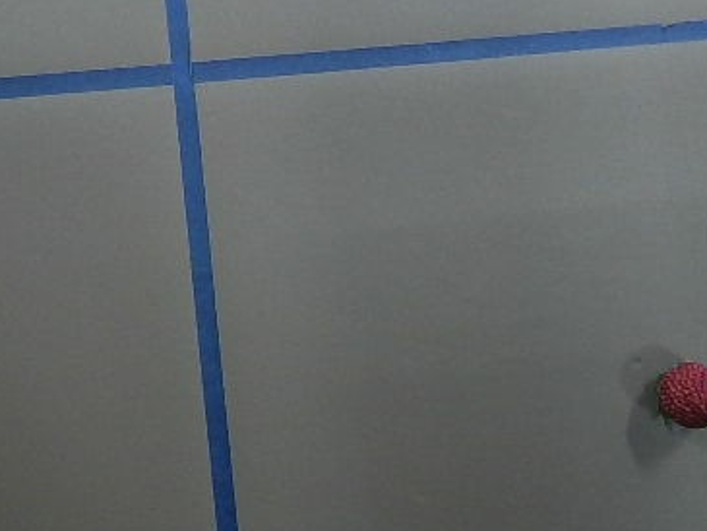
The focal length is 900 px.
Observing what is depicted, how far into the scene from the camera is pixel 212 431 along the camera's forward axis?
0.432 metres

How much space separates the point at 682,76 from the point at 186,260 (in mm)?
257

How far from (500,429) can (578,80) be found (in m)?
0.174

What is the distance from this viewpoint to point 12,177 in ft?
1.386

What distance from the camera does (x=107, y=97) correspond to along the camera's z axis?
0.423 m

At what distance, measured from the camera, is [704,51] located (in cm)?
43.8

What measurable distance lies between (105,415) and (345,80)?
0.195 meters

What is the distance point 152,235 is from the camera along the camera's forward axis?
1.399ft

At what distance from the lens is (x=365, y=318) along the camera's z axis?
0.433 meters

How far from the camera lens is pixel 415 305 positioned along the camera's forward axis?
17.10 inches

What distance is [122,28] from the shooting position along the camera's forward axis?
1.386ft

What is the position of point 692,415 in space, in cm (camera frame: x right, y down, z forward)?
(15.7, 6.9, 41.7)

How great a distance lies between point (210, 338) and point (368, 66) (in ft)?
0.492

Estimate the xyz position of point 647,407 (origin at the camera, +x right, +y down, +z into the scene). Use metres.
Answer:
(0.144, 0.070, 0.443)

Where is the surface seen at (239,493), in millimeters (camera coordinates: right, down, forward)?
(-54, 108, 433)

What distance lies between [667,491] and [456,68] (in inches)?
9.09

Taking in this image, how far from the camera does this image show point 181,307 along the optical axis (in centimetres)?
42.8

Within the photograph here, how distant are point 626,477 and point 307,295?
0.180 metres
